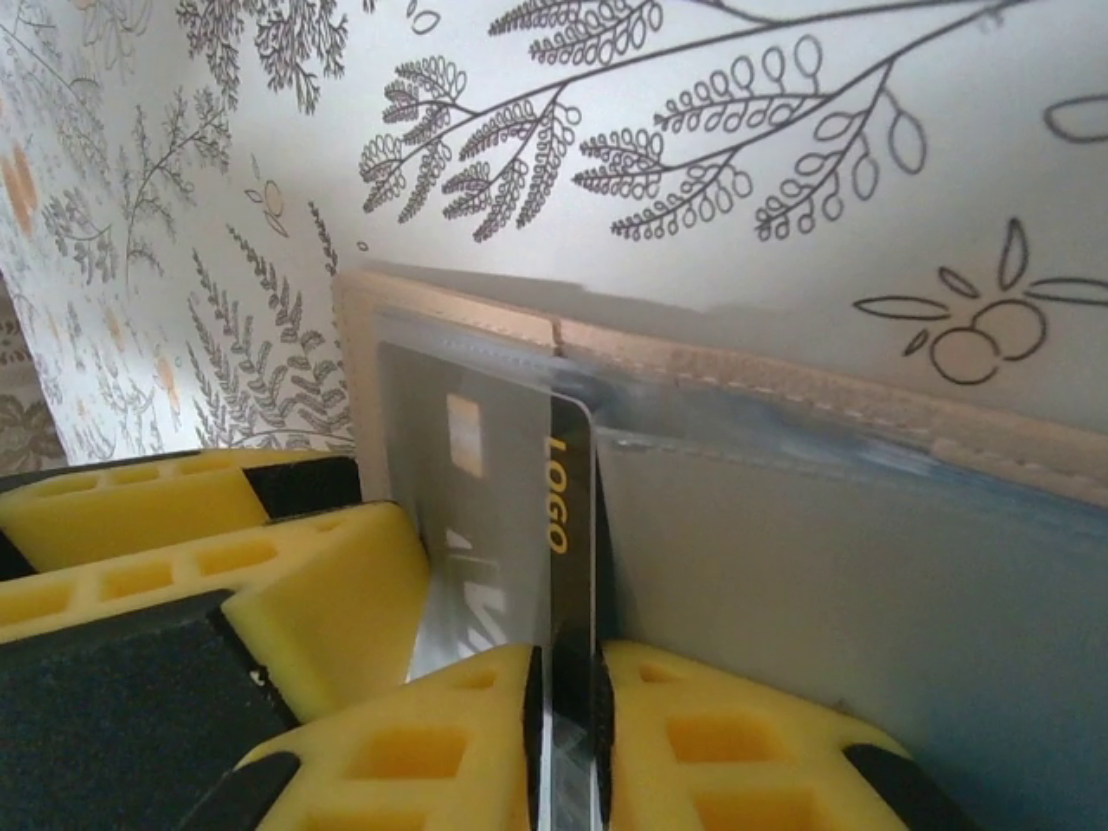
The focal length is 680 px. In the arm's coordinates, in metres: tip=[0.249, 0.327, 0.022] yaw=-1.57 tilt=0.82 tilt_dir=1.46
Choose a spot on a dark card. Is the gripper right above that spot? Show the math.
Dark card: pixel (476, 520)
Going straight down, the gripper lands at: (567, 672)
Error right in the image ≈ -0.023 m
Error up in the image ≈ 0.013 m
Image right, in the arm's axes = (cos(yaw), sin(yaw)) = (cos(-1.57), sin(-1.57)) = (0.001, -1.000)
Image up, in the arm's axes = (-sin(yaw), cos(yaw)) = (1.000, 0.001)
Move = error right × image right + error up × image up = -0.023 × (0.001, -1.000) + 0.013 × (1.000, 0.001) = (0.013, 0.023) m
New position = tip + move = (0.249, 0.327) + (0.013, 0.023) = (0.262, 0.350) m
Distance to move = √(0.013² + 0.023²) = 0.026 m
Lined up (within 0.02 m)? 0.026 ≥ 0.02, so no
